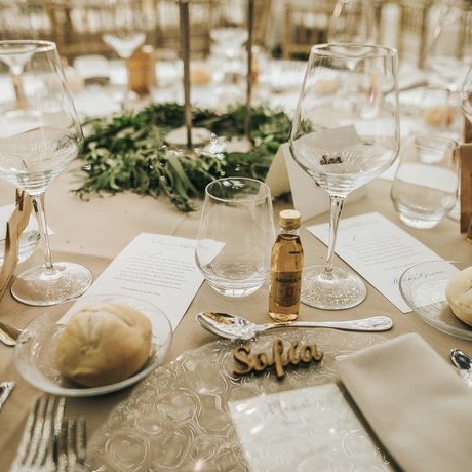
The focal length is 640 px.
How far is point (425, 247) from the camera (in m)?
0.656
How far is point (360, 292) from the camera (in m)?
0.579
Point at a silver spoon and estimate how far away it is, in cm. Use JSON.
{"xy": [251, 329], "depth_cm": 51.1}
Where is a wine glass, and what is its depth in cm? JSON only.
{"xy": [345, 144], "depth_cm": 58.0}
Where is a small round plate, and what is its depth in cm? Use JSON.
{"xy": [51, 331], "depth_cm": 49.6}
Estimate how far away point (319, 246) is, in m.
0.665
